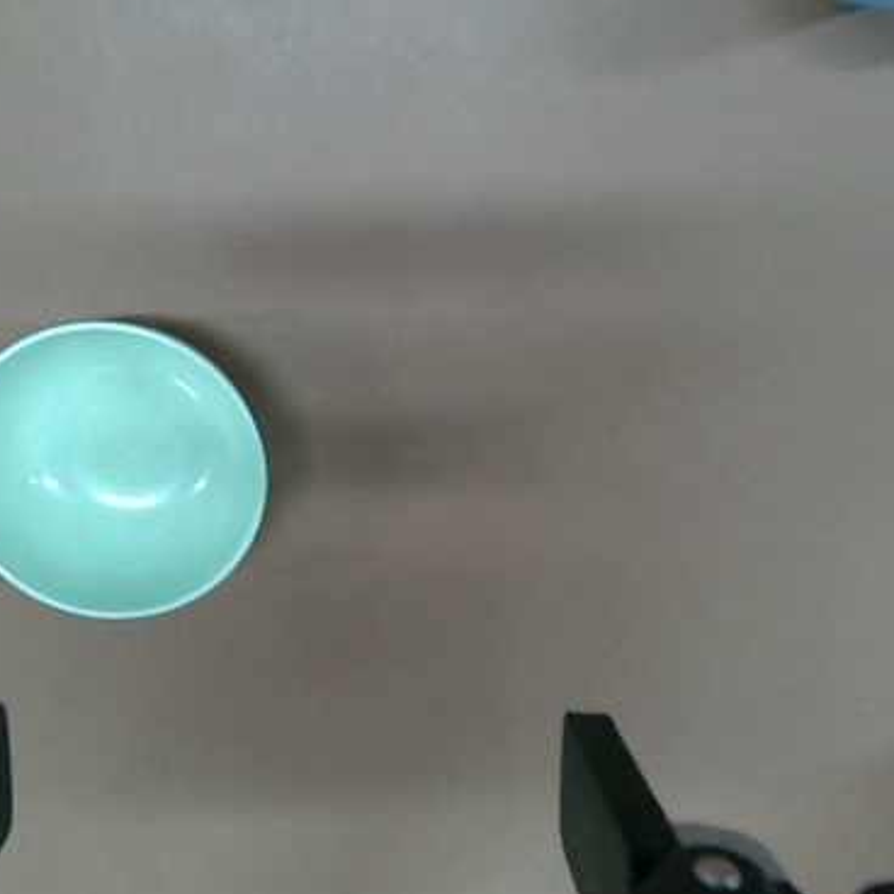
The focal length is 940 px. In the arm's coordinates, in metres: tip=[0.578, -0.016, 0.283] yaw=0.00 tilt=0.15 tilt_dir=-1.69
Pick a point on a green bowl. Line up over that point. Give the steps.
Green bowl: pixel (110, 472)
Spot straight below the gripper: (336, 357)
Gap right in the image ≈ -0.110 m
Gap up in the image ≈ -0.055 m
Image right, in the arm's axes = (cos(yaw), sin(yaw)) = (cos(0.00), sin(0.00)) = (1.000, 0.000)
Image up, in the arm's axes = (-sin(yaw), cos(yaw)) = (0.000, 1.000)
Move = gap right * image right + gap up * image up = -0.110 * (1.000, 0.000) + (-0.055) * (0.000, 1.000) = (-0.110, -0.055) m
Target = tip + move = (0.578, -0.016) + (-0.110, -0.055) = (0.468, -0.071) m
Distance to move = sqrt((-0.110)^2 + (-0.055)^2) = 0.123 m
Lined up before moving (within 0.02 m)? 0.123 >= 0.02, so no
